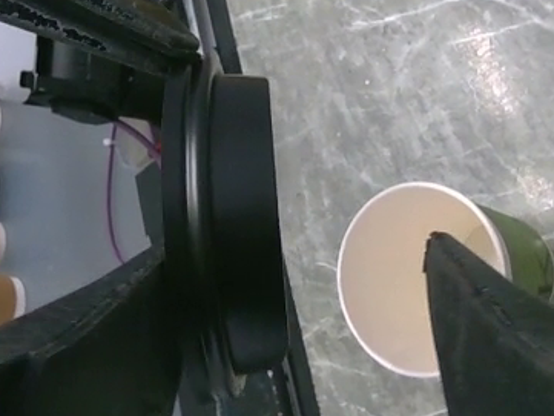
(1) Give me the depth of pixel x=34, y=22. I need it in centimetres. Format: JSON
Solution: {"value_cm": 12.9}
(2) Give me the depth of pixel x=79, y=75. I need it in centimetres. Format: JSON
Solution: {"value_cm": 47.5}
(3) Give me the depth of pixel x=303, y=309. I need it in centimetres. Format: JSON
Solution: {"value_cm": 46.8}
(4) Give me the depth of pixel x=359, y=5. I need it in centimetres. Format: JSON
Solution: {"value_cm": 44.5}
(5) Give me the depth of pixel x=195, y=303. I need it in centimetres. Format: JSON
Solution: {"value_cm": 12.5}
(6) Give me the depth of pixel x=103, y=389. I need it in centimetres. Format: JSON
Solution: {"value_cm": 9.7}
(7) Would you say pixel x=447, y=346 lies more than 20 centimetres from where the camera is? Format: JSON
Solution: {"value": false}
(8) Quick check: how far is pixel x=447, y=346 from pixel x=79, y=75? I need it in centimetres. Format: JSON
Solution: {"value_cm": 41.8}
